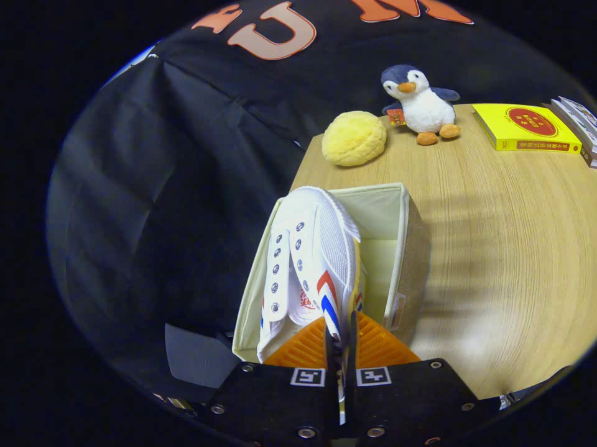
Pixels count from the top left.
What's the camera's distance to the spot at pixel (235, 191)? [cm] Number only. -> 94
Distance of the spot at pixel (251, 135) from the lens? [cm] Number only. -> 84
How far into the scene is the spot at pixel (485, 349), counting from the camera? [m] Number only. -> 0.13
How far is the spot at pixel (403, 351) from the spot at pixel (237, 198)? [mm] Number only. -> 970
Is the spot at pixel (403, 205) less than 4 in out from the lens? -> Nope
